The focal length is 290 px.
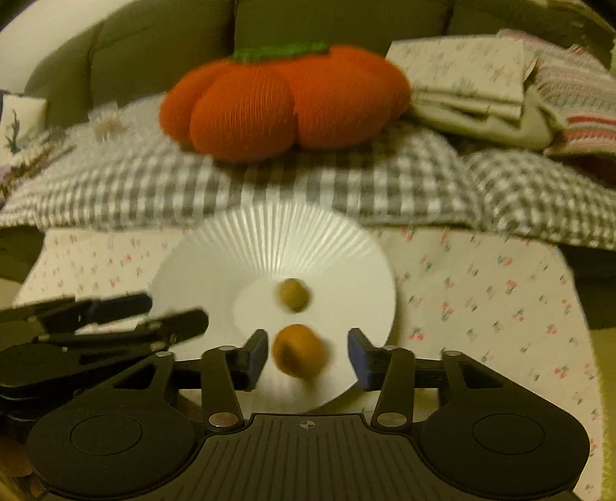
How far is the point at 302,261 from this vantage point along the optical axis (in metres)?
0.28

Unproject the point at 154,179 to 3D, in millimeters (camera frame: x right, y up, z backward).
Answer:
(-211, 120, -341)

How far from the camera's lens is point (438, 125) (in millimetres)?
407

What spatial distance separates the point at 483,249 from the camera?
27.5 cm

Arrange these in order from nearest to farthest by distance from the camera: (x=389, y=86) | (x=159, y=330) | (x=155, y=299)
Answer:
(x=159, y=330)
(x=155, y=299)
(x=389, y=86)

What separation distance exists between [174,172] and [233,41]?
60.2cm

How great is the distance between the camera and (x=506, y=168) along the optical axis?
338 mm

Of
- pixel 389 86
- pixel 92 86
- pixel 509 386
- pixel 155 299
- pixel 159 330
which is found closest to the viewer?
pixel 509 386

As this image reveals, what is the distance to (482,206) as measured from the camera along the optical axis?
12.20 inches

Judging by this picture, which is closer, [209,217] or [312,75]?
[312,75]

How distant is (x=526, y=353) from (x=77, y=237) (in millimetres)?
617

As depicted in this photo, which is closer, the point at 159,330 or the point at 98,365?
the point at 98,365

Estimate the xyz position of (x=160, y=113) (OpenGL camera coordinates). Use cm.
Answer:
(-20.7, 21.5, -32.1)

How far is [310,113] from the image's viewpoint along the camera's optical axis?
0.27m

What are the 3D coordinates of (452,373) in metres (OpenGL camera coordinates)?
(0.043, -0.031, -0.073)

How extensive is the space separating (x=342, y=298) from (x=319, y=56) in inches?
11.98

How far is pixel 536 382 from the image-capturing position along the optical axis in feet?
0.61

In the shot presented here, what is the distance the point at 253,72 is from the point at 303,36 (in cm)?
47.1

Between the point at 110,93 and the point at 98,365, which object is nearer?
the point at 98,365

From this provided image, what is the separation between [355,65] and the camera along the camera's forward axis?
0.924 feet

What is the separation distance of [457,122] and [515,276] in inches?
10.74

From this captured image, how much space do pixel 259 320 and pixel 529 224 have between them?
0.34m

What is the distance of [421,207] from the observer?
30.1 centimetres
